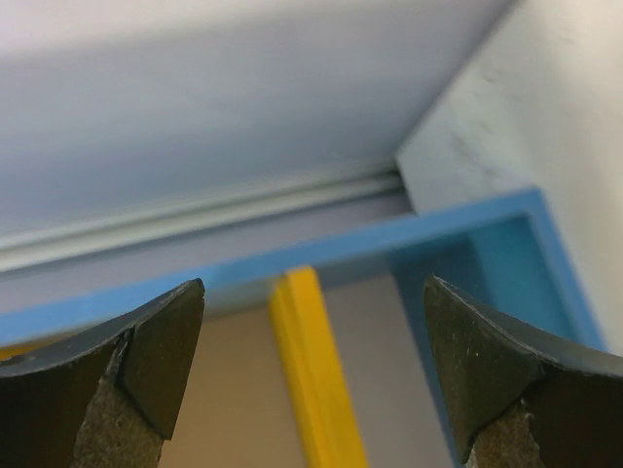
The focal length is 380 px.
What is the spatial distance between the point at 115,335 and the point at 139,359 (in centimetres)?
1.0

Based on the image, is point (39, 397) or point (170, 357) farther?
point (170, 357)

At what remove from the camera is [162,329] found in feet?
0.352

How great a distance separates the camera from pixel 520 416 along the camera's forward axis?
0.077 meters

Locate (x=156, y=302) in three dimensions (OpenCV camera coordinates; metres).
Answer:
(-0.047, 0.020, 0.111)

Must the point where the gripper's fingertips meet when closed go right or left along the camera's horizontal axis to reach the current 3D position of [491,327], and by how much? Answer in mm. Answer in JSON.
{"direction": "right", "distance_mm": 44}

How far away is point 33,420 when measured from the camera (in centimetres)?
6.0

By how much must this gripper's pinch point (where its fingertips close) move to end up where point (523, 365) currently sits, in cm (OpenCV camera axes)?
(4.3, 0.7, -7.3)

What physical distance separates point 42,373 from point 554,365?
0.086 meters

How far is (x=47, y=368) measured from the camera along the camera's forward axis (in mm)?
65

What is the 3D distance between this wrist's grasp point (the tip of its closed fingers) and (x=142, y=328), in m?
0.068

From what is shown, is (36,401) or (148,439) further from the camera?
(148,439)

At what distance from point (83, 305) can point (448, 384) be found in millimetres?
154

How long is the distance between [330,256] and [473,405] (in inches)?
4.07

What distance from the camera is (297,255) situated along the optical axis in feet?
0.623

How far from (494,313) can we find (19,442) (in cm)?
10.4

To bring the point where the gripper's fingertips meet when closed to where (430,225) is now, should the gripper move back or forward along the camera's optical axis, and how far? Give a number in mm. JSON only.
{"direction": "forward", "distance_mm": 51}

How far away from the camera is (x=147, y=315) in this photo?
10.1cm

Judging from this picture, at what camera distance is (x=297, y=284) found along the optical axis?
18.9 cm

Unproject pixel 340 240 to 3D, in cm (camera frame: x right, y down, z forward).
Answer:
(1.2, 0.3, 19.4)

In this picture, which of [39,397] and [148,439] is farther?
[148,439]

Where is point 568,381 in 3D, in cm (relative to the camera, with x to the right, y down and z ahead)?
(4.1, 2.4, 6.2)

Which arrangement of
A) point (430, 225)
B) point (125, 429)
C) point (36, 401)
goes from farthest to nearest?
point (430, 225) > point (125, 429) > point (36, 401)

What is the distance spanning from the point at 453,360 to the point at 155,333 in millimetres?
87

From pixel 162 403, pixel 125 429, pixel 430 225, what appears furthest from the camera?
pixel 430 225

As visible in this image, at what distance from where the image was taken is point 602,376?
55 mm

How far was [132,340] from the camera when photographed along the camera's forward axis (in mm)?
91
